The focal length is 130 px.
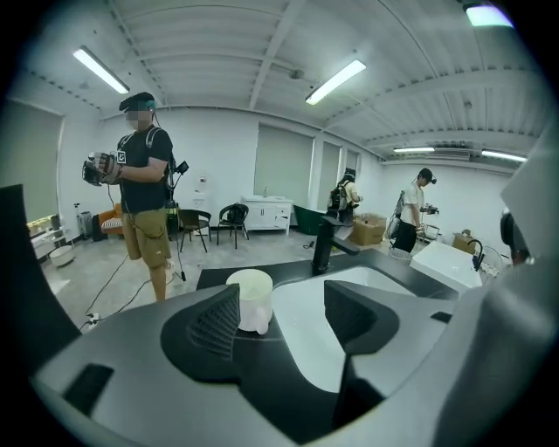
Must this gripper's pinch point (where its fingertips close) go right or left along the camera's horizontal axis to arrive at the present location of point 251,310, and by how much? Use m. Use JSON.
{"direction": "left", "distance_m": 0.058}

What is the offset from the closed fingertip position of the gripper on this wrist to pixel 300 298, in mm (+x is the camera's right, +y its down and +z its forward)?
(47, 170, 232)

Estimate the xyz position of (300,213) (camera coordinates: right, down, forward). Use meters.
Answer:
(0.420, -0.159, 3.003)

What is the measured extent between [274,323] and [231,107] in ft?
10.917

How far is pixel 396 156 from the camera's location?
12.360ft

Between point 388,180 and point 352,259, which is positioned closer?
point 352,259

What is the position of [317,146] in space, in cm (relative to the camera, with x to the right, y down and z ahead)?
(98.3, -204.7, 328.5)

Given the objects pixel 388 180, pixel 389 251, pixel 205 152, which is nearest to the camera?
pixel 389 251

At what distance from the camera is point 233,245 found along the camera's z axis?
2.195 m

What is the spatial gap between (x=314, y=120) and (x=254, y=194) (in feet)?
7.862

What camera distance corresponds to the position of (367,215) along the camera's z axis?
9.505ft

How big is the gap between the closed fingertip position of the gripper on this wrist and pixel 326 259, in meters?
0.371

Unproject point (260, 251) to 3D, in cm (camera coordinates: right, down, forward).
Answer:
(-34.4, 51.7, 210.0)

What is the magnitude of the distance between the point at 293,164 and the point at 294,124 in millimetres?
1051

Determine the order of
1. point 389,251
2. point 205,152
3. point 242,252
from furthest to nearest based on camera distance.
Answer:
point 205,152, point 242,252, point 389,251

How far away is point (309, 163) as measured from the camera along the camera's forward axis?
3424 millimetres

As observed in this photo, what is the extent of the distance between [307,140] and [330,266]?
3650mm

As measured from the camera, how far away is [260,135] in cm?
273.8

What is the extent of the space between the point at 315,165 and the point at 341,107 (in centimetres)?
157.9

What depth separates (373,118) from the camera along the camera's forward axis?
2.163m

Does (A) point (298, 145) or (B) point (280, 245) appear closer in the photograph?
(B) point (280, 245)

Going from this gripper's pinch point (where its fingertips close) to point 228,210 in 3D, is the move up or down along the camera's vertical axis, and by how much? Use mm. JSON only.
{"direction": "up", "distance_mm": 243}

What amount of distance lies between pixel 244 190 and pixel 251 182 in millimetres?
238

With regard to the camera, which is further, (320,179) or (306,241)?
(320,179)

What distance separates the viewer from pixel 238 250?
2.069 meters

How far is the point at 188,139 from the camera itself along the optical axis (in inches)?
82.93

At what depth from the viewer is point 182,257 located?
5.277 feet
